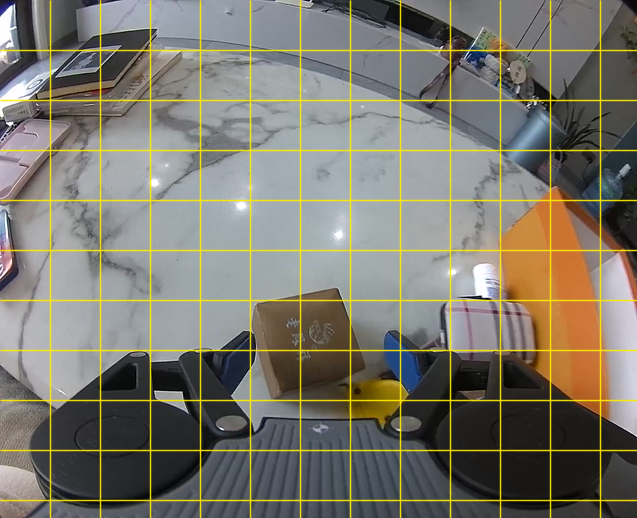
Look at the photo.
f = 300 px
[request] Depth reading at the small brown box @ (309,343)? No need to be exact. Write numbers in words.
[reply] Seventeen centimetres
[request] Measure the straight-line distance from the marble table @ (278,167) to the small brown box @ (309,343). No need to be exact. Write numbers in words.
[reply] Twenty centimetres
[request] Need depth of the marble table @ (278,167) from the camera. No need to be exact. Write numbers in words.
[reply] Thirty centimetres
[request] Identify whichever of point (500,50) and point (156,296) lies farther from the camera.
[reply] Point (500,50)
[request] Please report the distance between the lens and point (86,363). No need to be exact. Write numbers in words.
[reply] Sixteen centimetres
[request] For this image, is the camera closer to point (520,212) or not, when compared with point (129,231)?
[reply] Nope
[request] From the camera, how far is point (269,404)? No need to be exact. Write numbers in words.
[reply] Nineteen centimetres
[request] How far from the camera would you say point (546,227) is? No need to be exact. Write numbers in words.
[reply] Twenty-five centimetres
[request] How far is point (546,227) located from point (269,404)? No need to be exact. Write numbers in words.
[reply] Thirty-two centimetres
